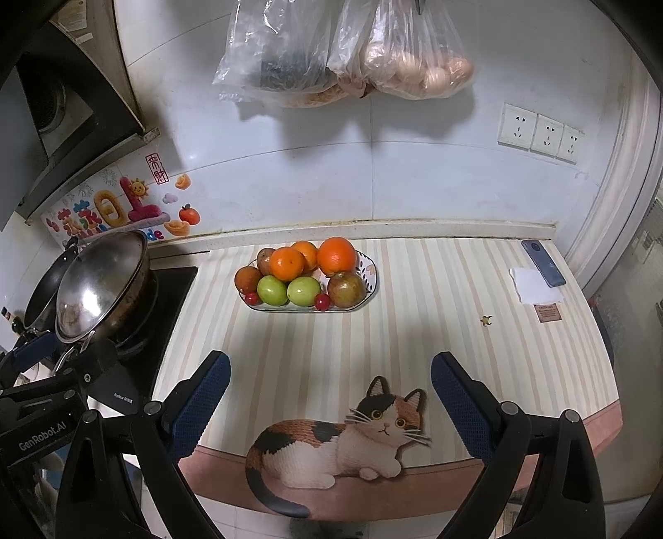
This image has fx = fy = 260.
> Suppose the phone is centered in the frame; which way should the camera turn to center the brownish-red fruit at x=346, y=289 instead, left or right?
left
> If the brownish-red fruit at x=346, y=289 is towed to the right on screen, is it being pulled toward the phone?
yes
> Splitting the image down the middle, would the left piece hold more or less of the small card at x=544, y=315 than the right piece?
less
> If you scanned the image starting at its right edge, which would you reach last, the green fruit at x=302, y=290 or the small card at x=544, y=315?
the green fruit
